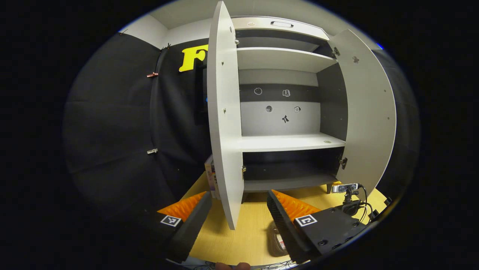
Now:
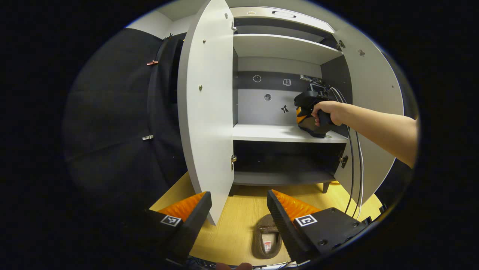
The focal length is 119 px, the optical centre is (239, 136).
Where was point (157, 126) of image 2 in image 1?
[161, 140]
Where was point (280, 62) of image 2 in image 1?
[279, 74]
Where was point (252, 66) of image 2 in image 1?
[252, 79]
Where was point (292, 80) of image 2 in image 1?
[291, 91]
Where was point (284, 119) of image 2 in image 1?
[285, 129]
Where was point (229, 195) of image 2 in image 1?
[242, 202]
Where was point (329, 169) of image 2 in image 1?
[331, 171]
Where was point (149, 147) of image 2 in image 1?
[154, 161]
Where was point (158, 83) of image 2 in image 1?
[160, 96]
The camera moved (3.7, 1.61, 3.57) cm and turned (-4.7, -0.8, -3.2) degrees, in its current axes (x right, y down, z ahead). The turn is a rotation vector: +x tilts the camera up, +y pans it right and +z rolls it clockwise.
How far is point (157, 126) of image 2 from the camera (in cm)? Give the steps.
In image 1: (161, 140)
Lens distortion: too large to triangulate
Estimated depth ≈ 79.5 cm
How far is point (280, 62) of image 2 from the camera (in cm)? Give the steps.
In image 1: (279, 74)
Lens distortion: too large to triangulate
Estimated depth ≈ 52.4 cm
